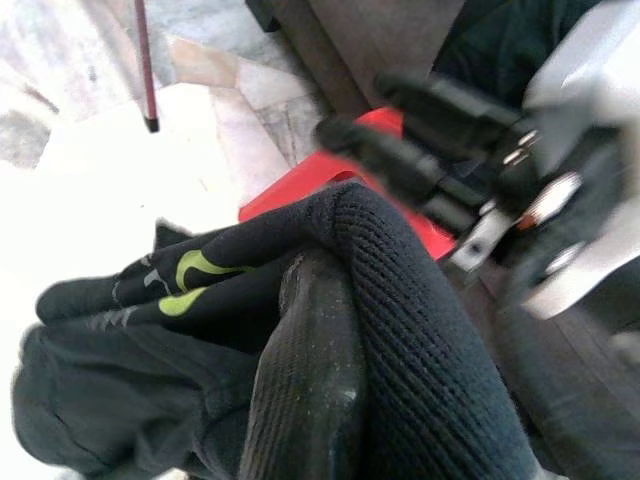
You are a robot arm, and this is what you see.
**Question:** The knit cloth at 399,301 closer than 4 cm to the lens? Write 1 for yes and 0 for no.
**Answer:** 0

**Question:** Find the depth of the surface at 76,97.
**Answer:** 82.2 cm.

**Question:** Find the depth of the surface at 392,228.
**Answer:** 6.2 cm.

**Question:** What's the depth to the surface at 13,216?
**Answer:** 70.0 cm.

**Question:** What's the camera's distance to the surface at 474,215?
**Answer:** 13.9 cm.

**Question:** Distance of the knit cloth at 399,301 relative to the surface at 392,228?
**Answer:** 1.4 cm.

